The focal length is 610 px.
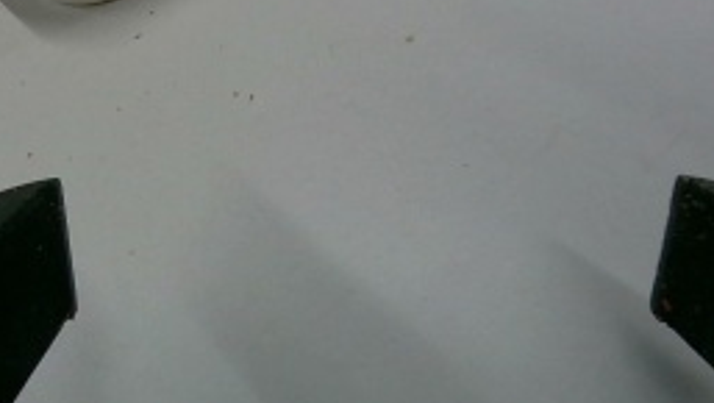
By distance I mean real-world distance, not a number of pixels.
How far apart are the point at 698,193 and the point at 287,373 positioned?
73 mm

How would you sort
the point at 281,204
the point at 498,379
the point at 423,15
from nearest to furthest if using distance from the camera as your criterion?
the point at 498,379
the point at 281,204
the point at 423,15

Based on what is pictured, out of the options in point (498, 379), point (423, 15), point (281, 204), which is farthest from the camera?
point (423, 15)

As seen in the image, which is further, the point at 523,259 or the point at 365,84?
the point at 365,84

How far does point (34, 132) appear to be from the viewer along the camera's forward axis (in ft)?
0.501

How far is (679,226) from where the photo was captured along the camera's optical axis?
8.4 cm

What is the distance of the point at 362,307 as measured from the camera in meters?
0.119

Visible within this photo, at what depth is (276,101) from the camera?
14.8 centimetres

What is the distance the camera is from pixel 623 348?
11.0 cm

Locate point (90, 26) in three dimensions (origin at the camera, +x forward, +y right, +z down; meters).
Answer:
(0.171, -0.080, -0.052)

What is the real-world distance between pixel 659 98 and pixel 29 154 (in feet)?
0.496

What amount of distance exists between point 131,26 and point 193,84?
0.034 m

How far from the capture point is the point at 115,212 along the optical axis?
13.7cm

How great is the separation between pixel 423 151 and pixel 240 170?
0.138ft

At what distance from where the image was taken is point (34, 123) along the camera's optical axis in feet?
0.506

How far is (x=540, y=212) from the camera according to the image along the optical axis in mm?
124

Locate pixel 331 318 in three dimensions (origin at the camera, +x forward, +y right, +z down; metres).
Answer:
(0.118, -0.005, 0.022)

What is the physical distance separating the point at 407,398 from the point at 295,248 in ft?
0.121

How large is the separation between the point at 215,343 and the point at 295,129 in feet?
0.173

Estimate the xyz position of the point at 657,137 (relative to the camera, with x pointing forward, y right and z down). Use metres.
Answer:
(0.130, 0.062, -0.013)

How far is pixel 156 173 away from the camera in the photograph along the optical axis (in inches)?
5.56

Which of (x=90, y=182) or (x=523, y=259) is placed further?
(x=90, y=182)

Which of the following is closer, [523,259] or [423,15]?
[523,259]
